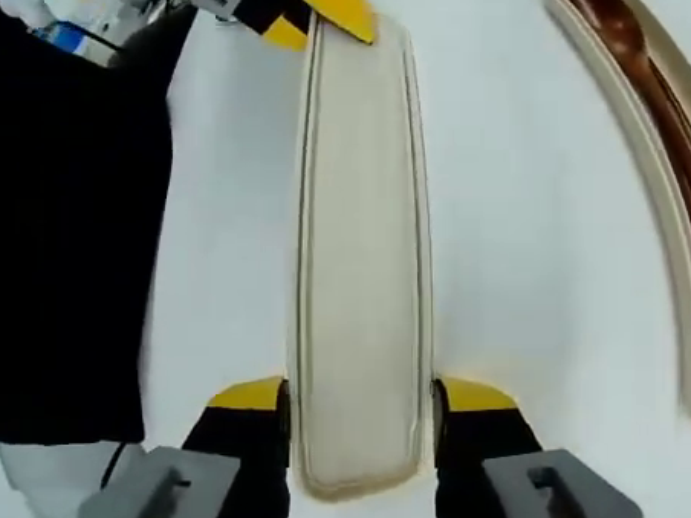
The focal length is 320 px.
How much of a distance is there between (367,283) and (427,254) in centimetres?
3.0

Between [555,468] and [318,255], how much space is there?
0.327ft

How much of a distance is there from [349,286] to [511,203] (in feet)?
0.244

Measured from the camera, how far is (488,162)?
0.414ft

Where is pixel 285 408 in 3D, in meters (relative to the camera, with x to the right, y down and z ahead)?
(-0.019, 0.047, 0.092)

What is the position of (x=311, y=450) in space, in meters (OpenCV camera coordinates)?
(-0.013, 0.069, 0.102)

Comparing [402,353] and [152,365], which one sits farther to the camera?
[152,365]

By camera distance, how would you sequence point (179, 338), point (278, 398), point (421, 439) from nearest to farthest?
point (278, 398) → point (421, 439) → point (179, 338)

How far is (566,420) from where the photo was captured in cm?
9.6

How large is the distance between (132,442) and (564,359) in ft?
1.053

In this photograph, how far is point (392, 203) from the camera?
128 mm

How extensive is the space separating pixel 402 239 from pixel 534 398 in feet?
0.281

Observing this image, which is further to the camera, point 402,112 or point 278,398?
point 402,112

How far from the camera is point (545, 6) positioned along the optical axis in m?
0.116

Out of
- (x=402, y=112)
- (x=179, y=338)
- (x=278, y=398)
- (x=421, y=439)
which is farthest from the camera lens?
(x=179, y=338)

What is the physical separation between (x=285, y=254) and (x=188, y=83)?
22.0cm

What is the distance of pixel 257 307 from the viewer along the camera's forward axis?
171mm

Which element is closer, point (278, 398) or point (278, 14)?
point (278, 398)

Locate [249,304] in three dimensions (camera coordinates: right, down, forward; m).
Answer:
(-0.053, 0.026, 0.173)

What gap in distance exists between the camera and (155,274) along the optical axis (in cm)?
22.2

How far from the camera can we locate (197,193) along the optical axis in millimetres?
210

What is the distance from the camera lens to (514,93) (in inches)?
4.84

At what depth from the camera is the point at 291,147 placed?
17.6cm
